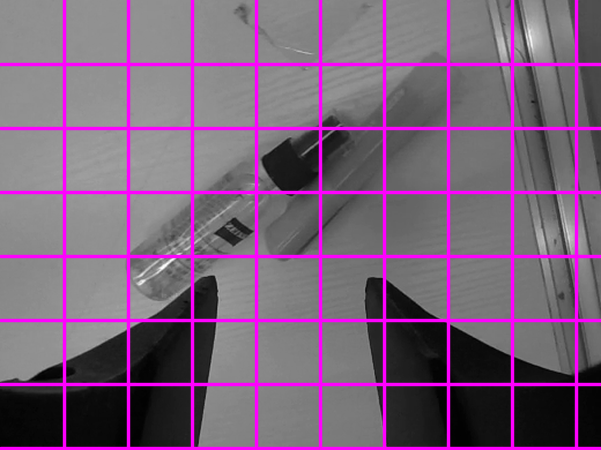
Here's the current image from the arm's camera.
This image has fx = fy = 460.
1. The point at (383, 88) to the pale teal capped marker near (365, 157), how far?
The segment joining the point at (383, 88) and the pale teal capped marker near (365, 157) has a length of 3.5 centimeters.
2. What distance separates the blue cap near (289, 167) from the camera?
The blue cap near (289, 167) lies at roughly 20.2 centimeters from the camera.
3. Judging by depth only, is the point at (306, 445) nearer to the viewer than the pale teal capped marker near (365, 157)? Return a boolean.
false
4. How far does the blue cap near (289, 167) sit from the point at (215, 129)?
The vector from the point at (215, 129) to the blue cap near (289, 167) has a length of 5.2 centimeters.
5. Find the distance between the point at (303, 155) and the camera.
Looking through the camera, the point at (303, 155) is about 20.1 centimeters away.
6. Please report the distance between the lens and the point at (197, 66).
The z-distance from the camera to the point at (197, 66) is 22.3 centimeters.
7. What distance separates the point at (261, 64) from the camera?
From the lens, the point at (261, 64) is about 21.6 centimeters away.
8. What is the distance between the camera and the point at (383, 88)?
From the lens, the point at (383, 88) is about 20.8 centimeters away.
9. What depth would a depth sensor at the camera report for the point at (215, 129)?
Measured from the camera, the point at (215, 129) is 22.9 centimeters away.
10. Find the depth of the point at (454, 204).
The distance from the camera to the point at (454, 204) is 21.6 centimeters.
